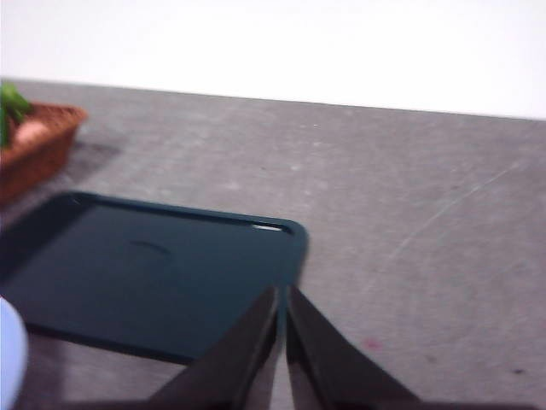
> Does the gap between the lens and pixel [444, 98] exceed 30 cm? Yes or no?
Yes.
> Give the pixel coordinates of the tray.
[145, 274]
> In this picture, how far from the camera is pixel [14, 96]?
47.7 cm.
